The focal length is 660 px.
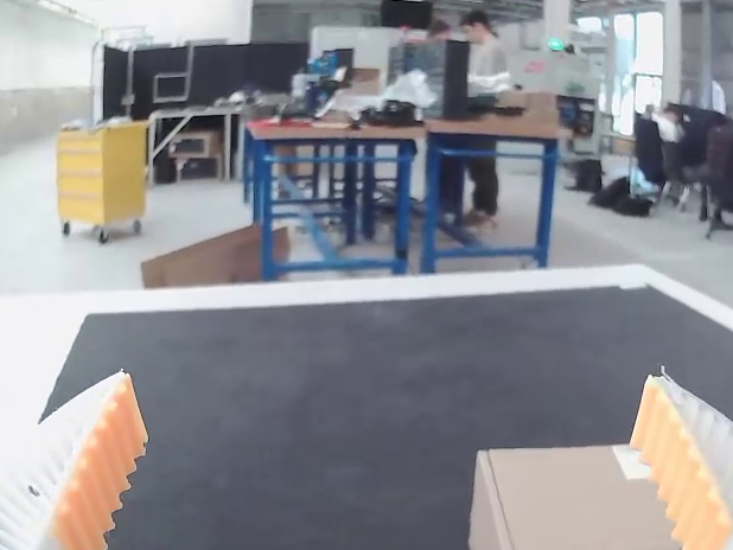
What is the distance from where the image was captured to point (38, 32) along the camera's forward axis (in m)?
6.812

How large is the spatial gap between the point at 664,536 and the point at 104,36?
876.5 cm

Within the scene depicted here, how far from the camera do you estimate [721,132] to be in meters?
5.085

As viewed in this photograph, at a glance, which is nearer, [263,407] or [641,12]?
[263,407]

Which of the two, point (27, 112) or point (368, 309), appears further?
point (27, 112)

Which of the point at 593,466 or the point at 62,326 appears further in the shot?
the point at 62,326

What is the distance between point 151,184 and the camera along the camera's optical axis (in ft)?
20.413

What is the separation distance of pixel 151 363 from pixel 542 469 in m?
0.529

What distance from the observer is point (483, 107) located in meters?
3.220

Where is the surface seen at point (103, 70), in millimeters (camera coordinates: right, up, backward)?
(-2621, 2025, -5673)

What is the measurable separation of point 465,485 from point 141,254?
3724mm

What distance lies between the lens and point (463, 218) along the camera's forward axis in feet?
14.616

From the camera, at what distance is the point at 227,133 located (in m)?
6.319

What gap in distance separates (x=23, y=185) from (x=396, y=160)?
5514mm

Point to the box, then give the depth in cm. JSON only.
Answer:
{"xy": [571, 504], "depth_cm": 36.8}

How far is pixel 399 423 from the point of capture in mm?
651

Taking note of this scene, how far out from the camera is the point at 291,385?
2.394 ft

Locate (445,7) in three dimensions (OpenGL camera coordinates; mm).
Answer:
(965, 3381, -7596)
